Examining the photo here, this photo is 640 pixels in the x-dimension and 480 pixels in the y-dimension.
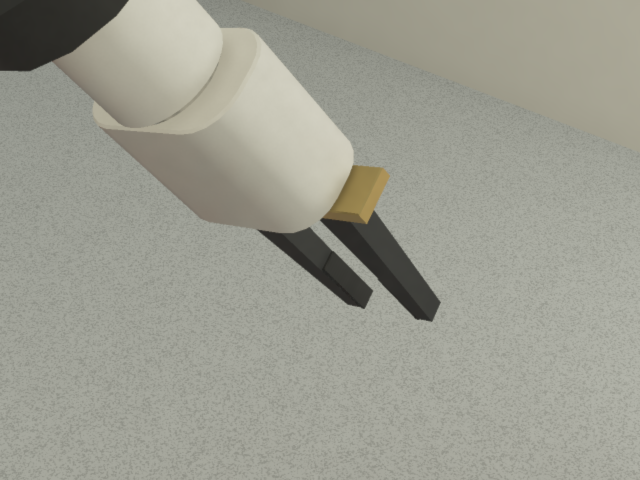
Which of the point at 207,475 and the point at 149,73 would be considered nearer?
the point at 149,73

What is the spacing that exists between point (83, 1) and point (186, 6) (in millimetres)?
46

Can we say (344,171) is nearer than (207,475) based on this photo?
Yes

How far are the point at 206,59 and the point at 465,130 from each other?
2.820 m

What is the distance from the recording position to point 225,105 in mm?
329

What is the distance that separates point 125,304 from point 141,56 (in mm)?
2069

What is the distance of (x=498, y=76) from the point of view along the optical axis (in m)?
3.264

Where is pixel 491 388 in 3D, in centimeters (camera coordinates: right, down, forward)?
(33.7, 29.2, 215.9)

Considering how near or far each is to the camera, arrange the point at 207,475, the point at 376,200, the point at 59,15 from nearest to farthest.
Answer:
1. the point at 59,15
2. the point at 376,200
3. the point at 207,475

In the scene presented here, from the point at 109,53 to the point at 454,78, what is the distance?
3133 mm

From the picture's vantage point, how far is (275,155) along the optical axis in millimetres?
346

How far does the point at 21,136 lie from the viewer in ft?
9.760

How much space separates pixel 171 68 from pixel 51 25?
4.5cm

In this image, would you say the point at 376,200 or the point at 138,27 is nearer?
the point at 138,27

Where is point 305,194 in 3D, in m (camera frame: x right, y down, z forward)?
(-0.005, -0.015, 0.359)

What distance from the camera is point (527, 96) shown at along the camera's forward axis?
3.220m

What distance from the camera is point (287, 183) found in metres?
0.353

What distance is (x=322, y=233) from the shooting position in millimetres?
2618

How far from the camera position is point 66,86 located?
10.668 ft

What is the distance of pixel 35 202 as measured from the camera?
2.687 meters

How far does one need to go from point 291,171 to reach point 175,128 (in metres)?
0.040

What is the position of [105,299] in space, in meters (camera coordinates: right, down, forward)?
(-0.461, 0.128, 2.360)

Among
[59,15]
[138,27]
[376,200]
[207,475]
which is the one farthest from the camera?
[207,475]
